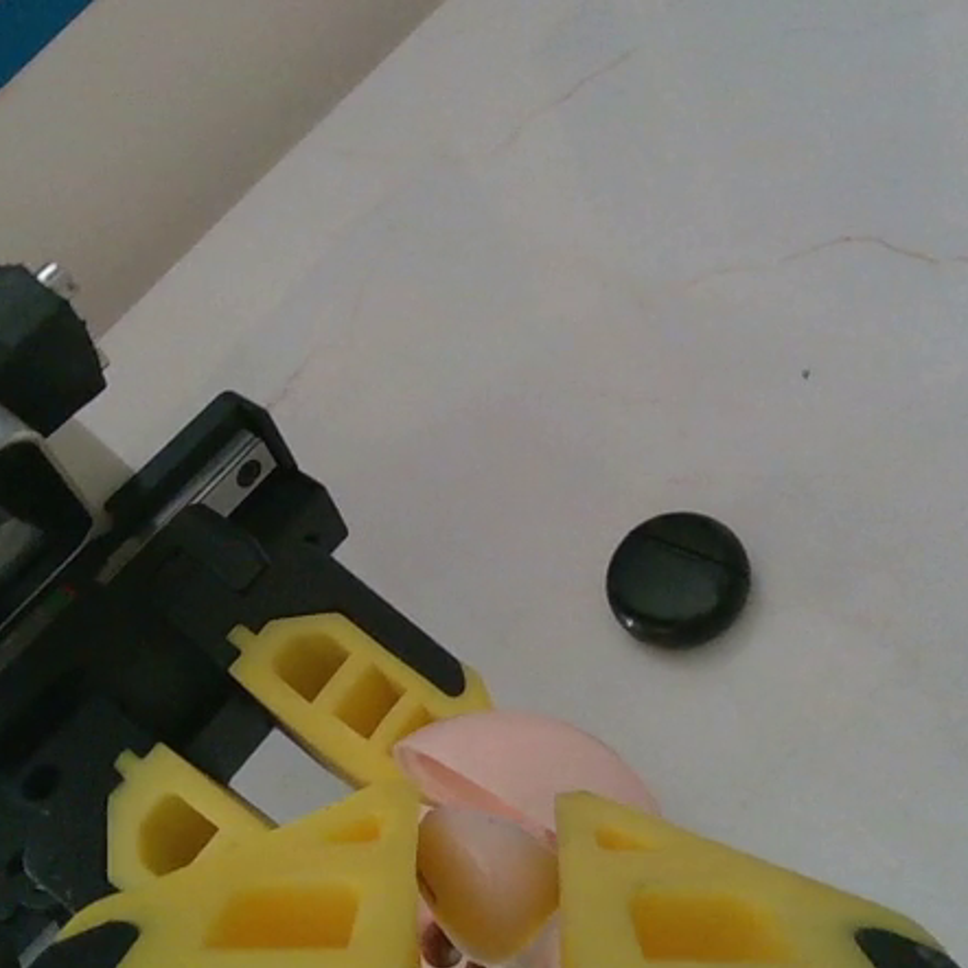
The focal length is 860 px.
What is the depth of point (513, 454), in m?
0.373
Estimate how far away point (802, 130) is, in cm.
39.5
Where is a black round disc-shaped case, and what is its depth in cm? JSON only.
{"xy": [680, 579], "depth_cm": 29.0}
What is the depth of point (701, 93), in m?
0.440
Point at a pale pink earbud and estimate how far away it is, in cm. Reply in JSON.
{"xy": [489, 872], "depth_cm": 9.0}
